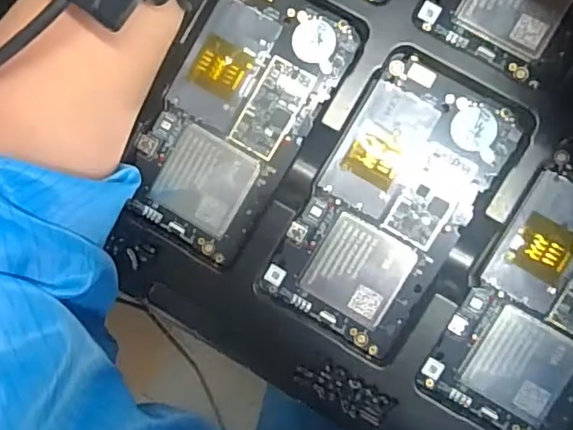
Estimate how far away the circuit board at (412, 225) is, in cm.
27.1
